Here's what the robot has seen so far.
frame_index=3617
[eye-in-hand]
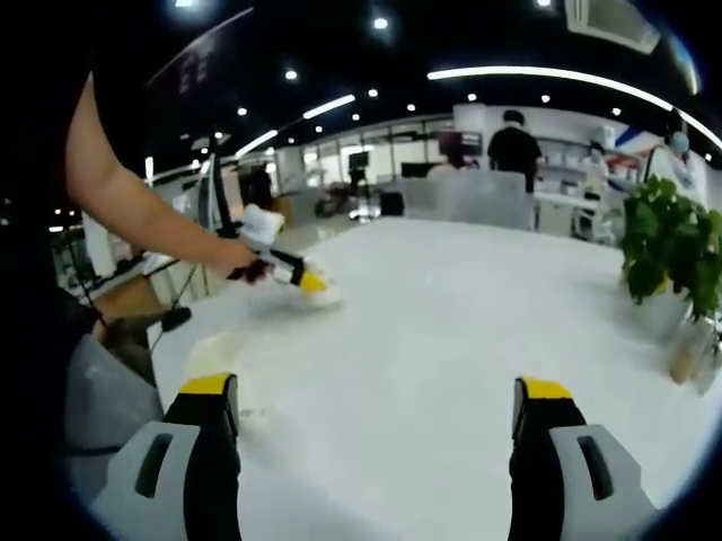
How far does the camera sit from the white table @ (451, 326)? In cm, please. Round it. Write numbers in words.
Thirty-eight centimetres
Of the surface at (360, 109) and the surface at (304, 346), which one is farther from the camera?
The surface at (360, 109)
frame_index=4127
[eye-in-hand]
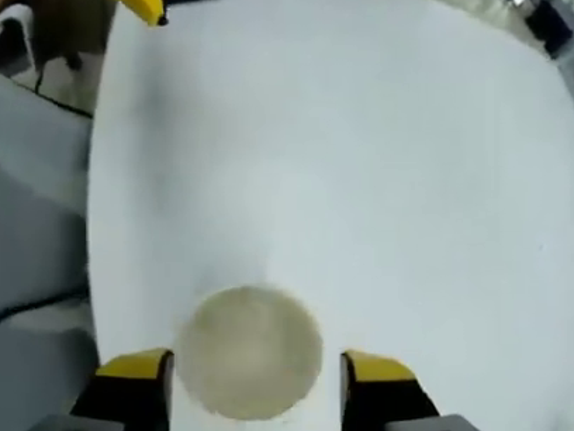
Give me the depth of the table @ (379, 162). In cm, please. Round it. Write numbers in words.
Thirty centimetres
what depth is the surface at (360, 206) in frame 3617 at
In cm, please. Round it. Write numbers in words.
Five hundred fifty-seven centimetres
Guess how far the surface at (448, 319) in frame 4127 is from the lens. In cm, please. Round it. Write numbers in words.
Twenty-eight centimetres
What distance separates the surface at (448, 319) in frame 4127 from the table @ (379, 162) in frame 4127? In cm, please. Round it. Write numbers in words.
Nineteen centimetres
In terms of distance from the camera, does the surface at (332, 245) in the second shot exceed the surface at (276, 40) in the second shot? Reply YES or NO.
NO
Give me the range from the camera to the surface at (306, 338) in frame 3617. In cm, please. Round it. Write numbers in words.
Thirty-nine centimetres
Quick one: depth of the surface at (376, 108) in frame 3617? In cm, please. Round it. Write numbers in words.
Four hundred seventy-three centimetres
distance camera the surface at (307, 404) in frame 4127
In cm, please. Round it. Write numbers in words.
Twenty-three centimetres
